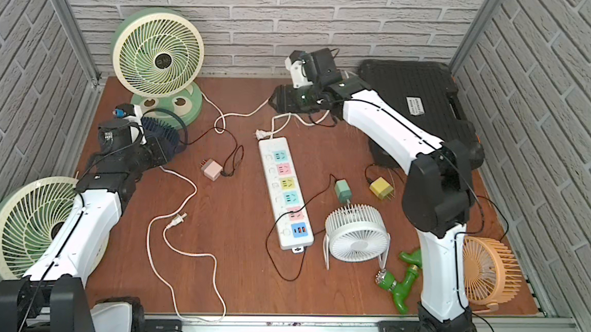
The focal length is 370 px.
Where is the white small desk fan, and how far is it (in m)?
(355, 233), 0.772 m
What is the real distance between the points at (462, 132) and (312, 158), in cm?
40.7
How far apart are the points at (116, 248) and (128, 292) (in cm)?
10.3
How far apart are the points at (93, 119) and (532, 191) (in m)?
1.19
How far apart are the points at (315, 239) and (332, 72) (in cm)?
39.7
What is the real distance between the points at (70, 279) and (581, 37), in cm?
100.6
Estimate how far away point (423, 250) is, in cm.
63.1
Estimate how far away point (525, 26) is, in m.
0.92
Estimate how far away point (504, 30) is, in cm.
100.3
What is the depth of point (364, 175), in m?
1.00
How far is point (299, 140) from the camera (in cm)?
107.2
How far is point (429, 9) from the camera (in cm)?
107.0
